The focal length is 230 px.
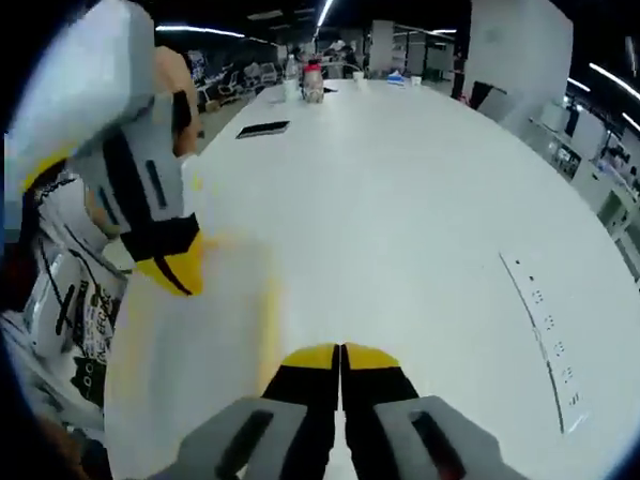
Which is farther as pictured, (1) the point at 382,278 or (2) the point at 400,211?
(2) the point at 400,211

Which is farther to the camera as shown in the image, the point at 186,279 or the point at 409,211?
the point at 409,211

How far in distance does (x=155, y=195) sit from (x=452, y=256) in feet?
1.027

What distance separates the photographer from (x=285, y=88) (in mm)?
848

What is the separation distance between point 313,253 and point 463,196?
0.997 ft

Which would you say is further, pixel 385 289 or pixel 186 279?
pixel 385 289

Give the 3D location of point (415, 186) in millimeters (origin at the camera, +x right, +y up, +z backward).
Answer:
(170, 96, -372)

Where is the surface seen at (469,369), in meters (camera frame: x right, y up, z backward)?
(0.148, -0.131, -0.163)

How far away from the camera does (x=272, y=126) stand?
608 millimetres

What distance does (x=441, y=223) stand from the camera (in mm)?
306

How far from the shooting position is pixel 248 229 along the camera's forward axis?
1.014 ft

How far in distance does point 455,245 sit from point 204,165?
53.5 cm

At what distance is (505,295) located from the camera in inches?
8.45

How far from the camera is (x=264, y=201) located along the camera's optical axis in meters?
0.350

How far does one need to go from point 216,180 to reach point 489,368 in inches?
20.67

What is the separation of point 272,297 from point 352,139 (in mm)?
435

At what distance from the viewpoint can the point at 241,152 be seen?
1.614ft

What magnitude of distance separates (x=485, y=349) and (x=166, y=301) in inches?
14.94

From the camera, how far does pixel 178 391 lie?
157mm

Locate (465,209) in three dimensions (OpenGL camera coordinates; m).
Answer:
(0.248, 0.055, -0.329)

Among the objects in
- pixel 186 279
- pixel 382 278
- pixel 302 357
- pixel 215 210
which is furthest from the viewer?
pixel 215 210

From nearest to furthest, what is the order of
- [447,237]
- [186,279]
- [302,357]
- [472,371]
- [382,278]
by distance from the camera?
[302,357] → [186,279] → [472,371] → [382,278] → [447,237]

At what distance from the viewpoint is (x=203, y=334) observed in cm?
20.4
